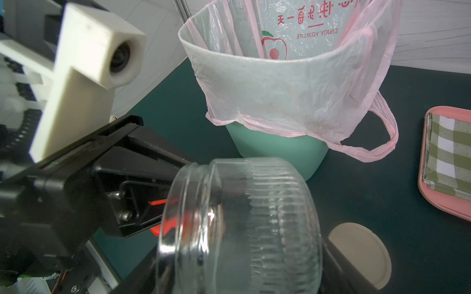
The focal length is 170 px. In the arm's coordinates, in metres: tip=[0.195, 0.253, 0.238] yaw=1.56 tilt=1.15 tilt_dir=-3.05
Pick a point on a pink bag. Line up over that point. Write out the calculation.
Pink bag: pixel (293, 84)
Going straight down, the gripper lands at: (242, 237)
Error right in the picture ≈ 0.047 m
Error up in the picture ≈ 0.101 m
Picture right, in the arm's axes = (cos(yaw), sin(yaw)) = (cos(1.56), sin(1.56)) = (0.011, 1.000)
Picture up, in the arm's axes = (-sin(yaw), cos(yaw)) = (-1.000, 0.011)
Move = error right × picture right + error up × picture up = 0.047 × (0.011, 1.000) + 0.101 × (-1.000, 0.011) = (-0.100, 0.048) m
Goal = tip + move = (0.195, 0.253) + (-0.100, 0.048) = (0.095, 0.301) m
Length of the move = √((-0.100)² + 0.048²) = 0.111 m
Lined up already (within 0.02 m)? 0.111 ≥ 0.02, so no
